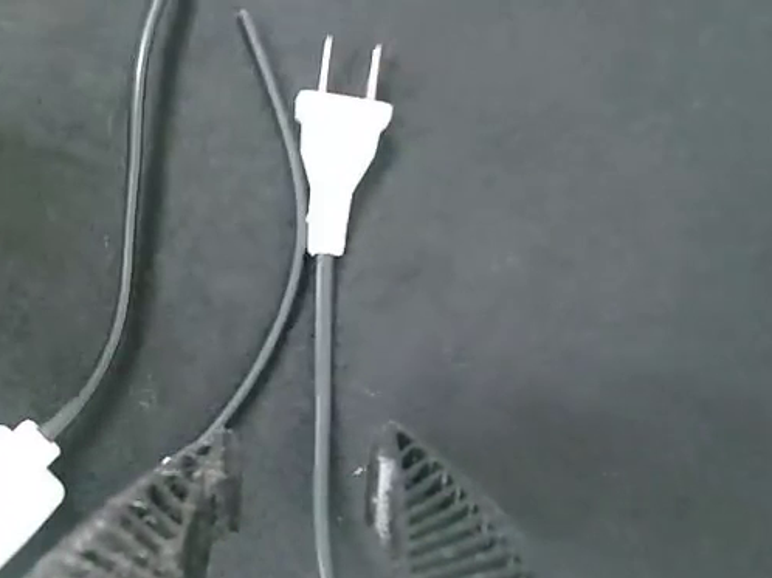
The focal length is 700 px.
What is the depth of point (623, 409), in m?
0.18
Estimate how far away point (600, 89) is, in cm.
18.2
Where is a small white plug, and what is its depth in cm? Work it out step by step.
Position in the image: (341, 124)
Opposite edges: (301, 145), (377, 145)
Size in pixels = 377 - 301 = 76 px
Physical size ≈ 1.9 cm
Distance from the camera = focal length * physical size / size in pixels = 700 * 1.9 / 76 = 17.5 cm
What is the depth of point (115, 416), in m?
0.18
